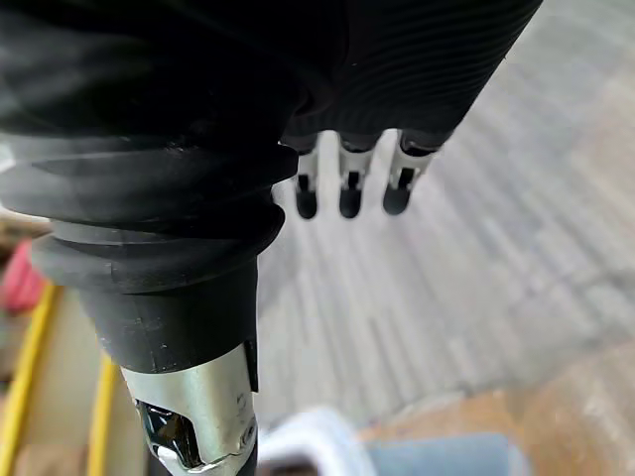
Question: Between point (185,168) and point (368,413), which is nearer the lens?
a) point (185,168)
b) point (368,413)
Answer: a

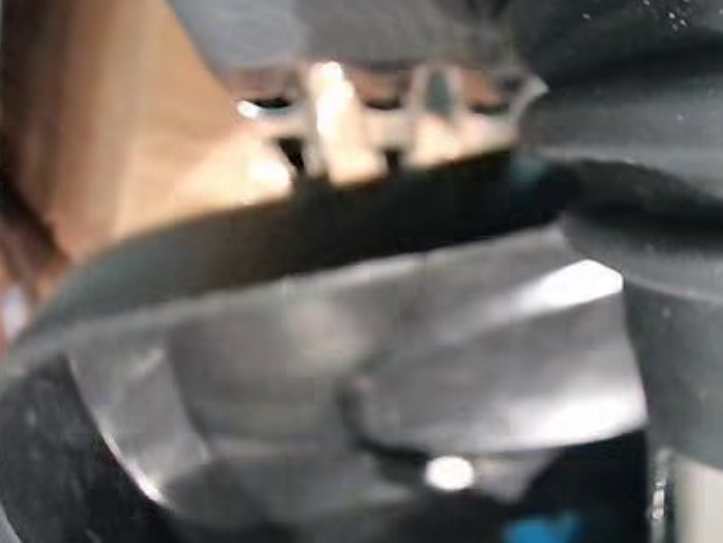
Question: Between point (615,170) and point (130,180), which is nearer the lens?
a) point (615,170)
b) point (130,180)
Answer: a

